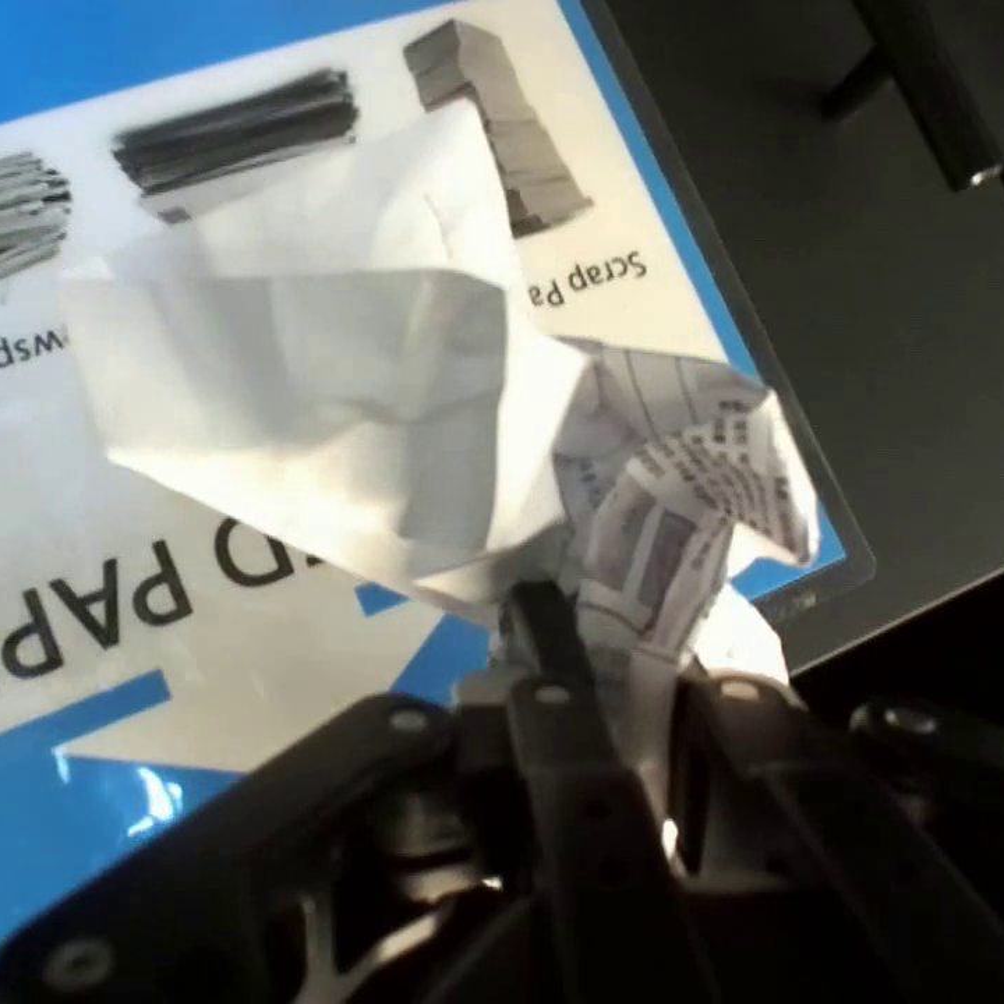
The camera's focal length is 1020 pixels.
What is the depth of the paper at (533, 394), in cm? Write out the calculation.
Real size ≈ 10.3 cm
Endpoints: (172, 227), (817, 525)
Size in pixels = √((817 − 172)² + (525 − 227)²) = 711 px
Distance from the camera = focal length × real size / size in pixels = 1020 × 10.3 / 711 = 14.8 cm
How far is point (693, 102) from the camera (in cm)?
27.7
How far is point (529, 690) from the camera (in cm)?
12.9
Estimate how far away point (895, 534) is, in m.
0.260
